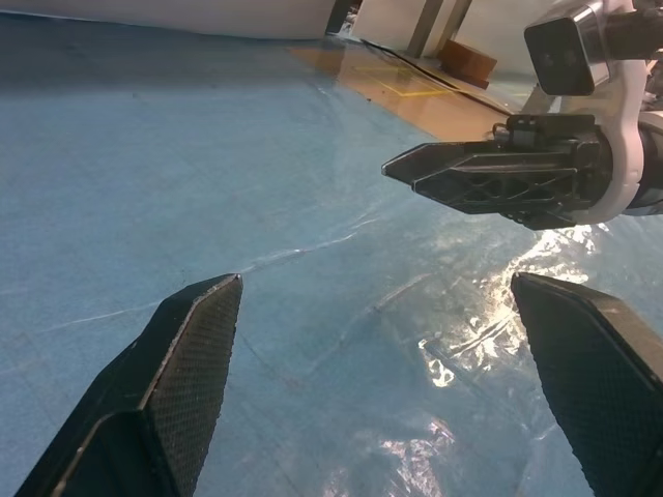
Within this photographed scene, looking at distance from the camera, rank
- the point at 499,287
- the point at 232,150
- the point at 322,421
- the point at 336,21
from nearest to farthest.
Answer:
the point at 322,421, the point at 499,287, the point at 232,150, the point at 336,21

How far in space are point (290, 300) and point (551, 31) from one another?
19.9 cm

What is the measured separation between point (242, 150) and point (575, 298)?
1.072 ft

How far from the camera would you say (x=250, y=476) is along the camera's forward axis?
0.488 feet

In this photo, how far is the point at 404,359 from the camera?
218 mm

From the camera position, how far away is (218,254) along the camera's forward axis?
24.4cm

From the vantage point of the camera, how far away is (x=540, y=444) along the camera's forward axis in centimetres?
19.8

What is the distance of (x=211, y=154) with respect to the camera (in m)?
0.341

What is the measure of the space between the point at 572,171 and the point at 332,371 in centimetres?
15.4

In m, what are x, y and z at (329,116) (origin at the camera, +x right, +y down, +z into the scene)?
(-0.006, -0.167, 0.507)

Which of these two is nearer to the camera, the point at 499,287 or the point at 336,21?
the point at 499,287

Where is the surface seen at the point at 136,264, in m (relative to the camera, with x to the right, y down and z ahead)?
(-0.106, 0.007, 0.217)

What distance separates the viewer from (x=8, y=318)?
17.1 centimetres

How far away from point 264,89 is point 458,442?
0.465m

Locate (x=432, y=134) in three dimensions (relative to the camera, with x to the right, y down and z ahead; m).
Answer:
(0.137, -0.164, 0.574)

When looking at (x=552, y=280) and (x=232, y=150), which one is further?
(x=232, y=150)

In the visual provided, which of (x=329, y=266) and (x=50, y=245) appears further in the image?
(x=329, y=266)

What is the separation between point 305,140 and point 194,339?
0.374 m

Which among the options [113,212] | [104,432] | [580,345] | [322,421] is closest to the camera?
[104,432]

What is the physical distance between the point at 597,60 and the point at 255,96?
370 millimetres

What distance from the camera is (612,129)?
20.3cm

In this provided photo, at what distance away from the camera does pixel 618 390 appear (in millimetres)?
67

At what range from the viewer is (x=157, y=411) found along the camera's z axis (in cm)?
6.1
